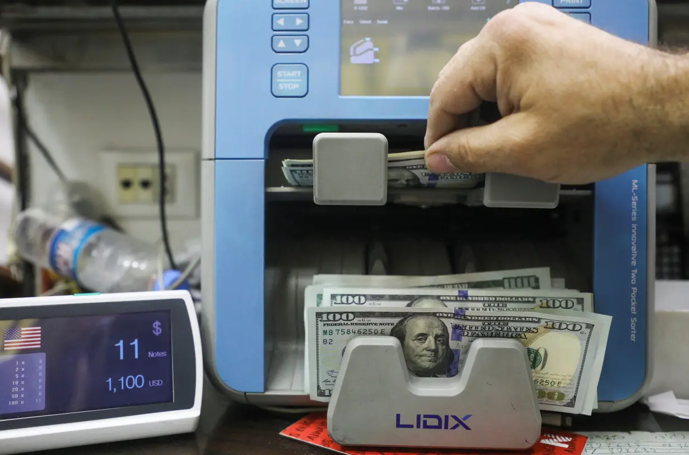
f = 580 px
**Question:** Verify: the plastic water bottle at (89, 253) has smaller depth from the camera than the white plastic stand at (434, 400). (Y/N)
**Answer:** N.

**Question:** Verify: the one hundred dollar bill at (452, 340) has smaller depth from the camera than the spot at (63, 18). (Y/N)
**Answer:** Y.

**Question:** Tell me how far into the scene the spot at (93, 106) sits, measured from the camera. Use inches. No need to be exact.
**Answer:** 21

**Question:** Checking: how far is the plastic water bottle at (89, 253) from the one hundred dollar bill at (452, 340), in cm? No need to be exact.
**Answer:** 31

